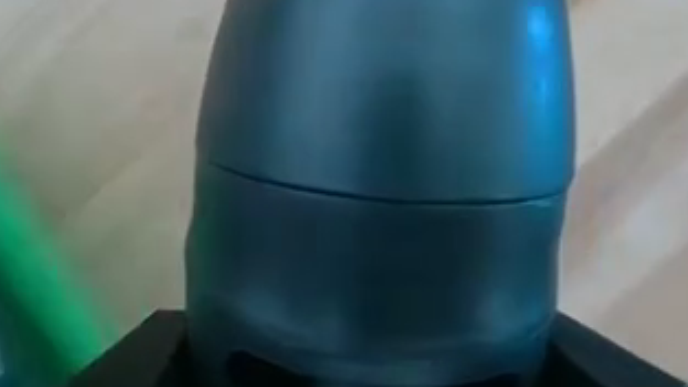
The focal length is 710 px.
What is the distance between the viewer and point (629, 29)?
9.07 inches

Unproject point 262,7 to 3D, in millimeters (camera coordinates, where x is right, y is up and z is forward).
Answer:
(-9, 21, 79)

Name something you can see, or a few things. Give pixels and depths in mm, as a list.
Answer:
- dark grey roll-on bottle [374, 192]: 75 mm

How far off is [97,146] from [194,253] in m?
0.126

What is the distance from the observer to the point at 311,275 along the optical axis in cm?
7.8

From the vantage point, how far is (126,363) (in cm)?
8.0

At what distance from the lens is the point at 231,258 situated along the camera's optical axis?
0.082 metres

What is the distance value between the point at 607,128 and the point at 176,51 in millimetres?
137

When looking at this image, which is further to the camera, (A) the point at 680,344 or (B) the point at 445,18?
(A) the point at 680,344

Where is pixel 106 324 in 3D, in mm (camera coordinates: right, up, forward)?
(-71, -39, 208)

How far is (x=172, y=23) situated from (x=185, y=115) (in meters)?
0.026

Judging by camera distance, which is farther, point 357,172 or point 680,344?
point 680,344

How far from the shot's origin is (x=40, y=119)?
19.5 centimetres

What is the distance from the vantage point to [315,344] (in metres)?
0.078

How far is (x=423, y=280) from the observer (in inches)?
3.04

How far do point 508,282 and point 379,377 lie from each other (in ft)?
0.059

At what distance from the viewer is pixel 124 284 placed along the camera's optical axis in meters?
0.208
